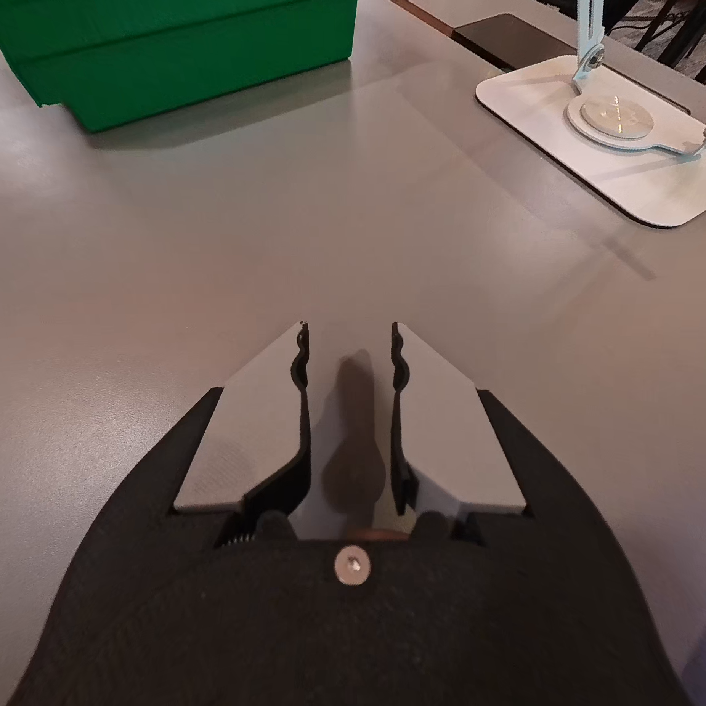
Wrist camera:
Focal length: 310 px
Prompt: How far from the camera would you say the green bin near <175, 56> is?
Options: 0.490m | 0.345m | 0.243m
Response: 0.243m

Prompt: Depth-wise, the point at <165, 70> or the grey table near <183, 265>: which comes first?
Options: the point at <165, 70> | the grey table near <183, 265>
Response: the grey table near <183, 265>

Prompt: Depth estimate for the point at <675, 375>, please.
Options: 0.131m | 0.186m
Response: 0.186m

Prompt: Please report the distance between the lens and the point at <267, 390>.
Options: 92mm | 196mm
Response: 92mm

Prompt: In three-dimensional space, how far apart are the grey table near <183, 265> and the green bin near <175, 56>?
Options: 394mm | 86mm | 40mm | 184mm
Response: 184mm

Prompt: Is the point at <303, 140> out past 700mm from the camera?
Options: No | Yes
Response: No

